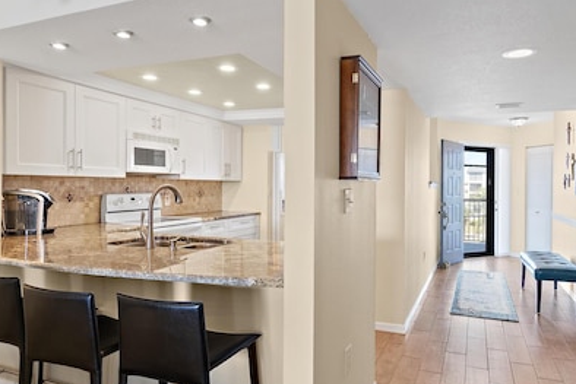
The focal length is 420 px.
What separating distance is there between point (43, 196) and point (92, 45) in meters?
1.25

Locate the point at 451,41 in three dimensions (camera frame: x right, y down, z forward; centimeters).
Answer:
(97, -89, 244)

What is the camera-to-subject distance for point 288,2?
1697 millimetres

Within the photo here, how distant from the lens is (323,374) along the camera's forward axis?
1.75m

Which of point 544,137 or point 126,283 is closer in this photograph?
point 126,283

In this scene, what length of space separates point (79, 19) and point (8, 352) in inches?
84.1

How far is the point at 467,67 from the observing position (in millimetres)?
2964

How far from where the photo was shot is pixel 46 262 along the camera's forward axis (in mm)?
2132

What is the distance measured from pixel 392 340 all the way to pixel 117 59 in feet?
9.98

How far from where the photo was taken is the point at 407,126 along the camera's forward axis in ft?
12.3

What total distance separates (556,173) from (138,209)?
17.2ft

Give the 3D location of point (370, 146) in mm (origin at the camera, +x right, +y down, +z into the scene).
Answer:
(446, -238, 2214)

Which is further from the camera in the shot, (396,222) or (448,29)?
(396,222)

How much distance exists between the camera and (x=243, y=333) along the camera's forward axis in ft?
6.53

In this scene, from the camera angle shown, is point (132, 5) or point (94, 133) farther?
point (94, 133)

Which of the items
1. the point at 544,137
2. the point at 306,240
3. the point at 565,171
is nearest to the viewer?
the point at 306,240

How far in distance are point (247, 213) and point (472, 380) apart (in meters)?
3.88

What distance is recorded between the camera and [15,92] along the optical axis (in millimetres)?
3271

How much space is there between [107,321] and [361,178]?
1.44m

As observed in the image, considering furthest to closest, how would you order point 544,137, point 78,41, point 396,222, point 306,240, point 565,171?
1. point 544,137
2. point 565,171
3. point 396,222
4. point 78,41
5. point 306,240

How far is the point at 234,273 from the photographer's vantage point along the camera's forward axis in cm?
176

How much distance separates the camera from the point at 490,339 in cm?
348

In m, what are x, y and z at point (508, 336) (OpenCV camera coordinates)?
(1.94, 1.28, 3.53)
